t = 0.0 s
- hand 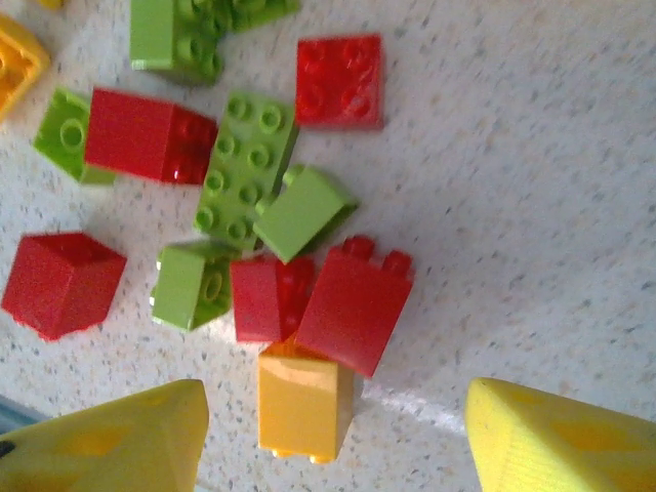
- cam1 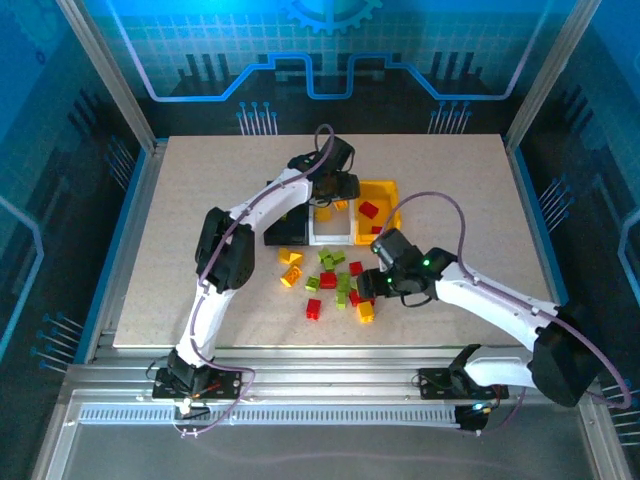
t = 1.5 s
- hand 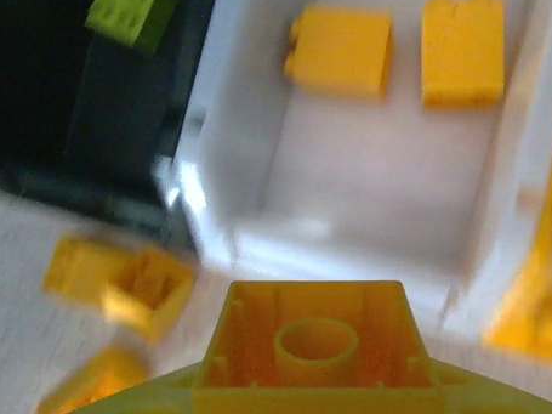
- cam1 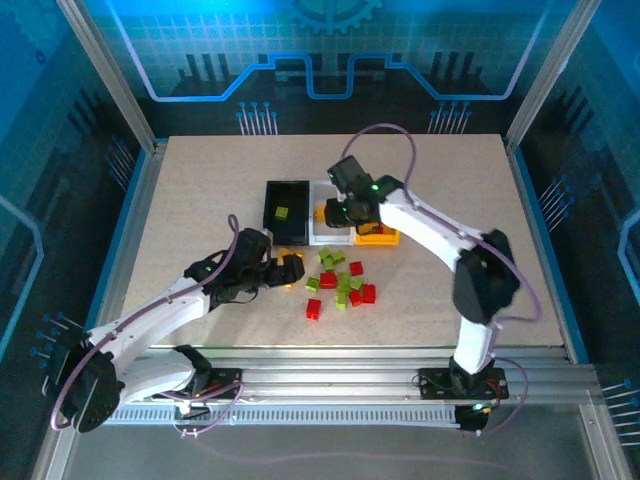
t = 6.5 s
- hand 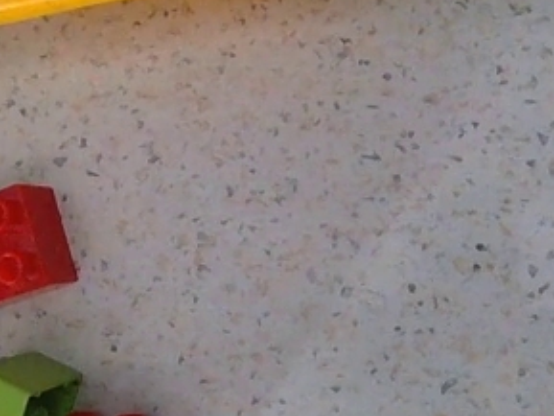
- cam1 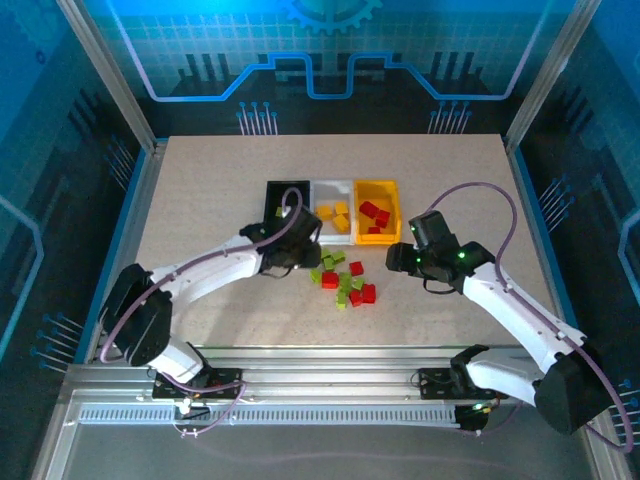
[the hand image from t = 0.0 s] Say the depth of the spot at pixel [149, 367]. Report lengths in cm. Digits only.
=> 20.4
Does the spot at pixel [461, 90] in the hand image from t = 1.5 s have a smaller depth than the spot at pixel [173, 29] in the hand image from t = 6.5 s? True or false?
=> true
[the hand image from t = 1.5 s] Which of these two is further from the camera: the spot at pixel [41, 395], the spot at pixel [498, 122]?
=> spot at pixel [41, 395]
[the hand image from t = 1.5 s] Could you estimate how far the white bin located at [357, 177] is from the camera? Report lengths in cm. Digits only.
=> 22.6
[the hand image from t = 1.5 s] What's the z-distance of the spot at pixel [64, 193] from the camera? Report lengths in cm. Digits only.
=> 22.7
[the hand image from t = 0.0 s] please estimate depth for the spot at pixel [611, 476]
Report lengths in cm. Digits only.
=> 5.5
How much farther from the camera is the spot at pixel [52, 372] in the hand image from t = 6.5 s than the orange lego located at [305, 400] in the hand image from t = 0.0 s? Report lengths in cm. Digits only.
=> 7.2
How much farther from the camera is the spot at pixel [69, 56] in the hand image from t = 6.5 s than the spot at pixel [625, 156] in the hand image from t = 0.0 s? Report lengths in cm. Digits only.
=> 9.1
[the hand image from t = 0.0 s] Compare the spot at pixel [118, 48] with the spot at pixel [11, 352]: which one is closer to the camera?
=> spot at pixel [118, 48]
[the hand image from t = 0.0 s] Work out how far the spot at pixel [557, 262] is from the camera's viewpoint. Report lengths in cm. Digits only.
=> 15.3
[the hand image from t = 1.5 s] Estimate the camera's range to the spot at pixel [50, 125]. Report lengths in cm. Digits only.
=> 26.5
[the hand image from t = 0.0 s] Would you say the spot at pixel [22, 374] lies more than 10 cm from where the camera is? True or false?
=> true
